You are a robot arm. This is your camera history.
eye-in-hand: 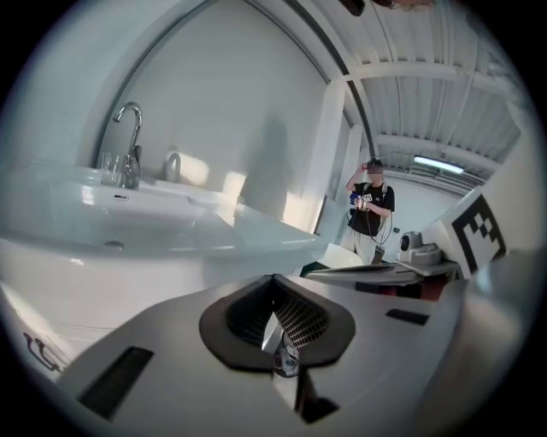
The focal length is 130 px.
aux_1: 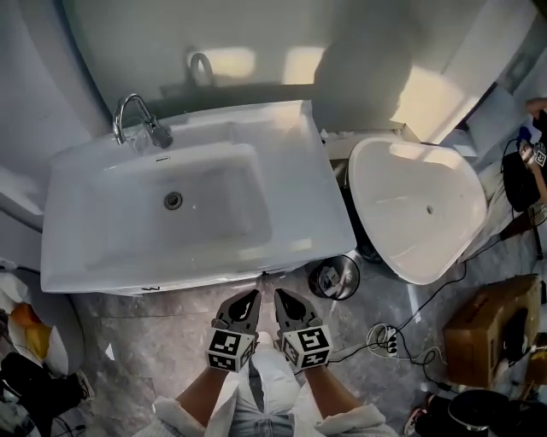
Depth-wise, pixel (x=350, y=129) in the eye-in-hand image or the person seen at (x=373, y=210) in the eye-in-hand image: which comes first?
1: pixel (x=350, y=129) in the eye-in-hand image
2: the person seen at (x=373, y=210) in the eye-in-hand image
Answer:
2
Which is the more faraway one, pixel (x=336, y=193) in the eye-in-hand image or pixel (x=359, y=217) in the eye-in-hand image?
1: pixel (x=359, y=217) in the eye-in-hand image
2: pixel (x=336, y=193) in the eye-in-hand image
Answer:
2
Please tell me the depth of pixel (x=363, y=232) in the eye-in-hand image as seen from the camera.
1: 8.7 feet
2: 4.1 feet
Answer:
2
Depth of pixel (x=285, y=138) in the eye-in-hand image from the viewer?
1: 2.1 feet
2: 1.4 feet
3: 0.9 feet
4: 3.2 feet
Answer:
4
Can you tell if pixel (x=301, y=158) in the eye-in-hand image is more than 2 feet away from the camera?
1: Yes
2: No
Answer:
1
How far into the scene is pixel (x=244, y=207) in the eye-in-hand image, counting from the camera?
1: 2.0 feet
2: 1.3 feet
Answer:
1
